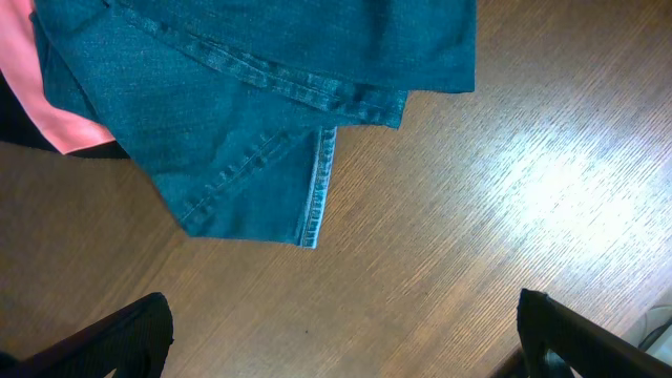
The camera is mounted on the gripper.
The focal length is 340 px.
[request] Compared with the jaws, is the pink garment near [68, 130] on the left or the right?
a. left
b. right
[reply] a
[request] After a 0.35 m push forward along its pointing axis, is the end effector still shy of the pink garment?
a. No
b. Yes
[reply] a
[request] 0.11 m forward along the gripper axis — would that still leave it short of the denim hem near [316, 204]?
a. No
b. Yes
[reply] b
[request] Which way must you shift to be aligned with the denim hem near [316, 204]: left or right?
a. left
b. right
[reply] a
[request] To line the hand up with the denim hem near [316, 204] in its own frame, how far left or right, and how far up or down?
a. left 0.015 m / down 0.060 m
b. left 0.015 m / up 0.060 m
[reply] a
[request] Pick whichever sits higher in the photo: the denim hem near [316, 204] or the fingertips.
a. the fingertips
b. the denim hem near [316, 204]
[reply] b
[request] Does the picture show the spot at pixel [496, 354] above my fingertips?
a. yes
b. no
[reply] b
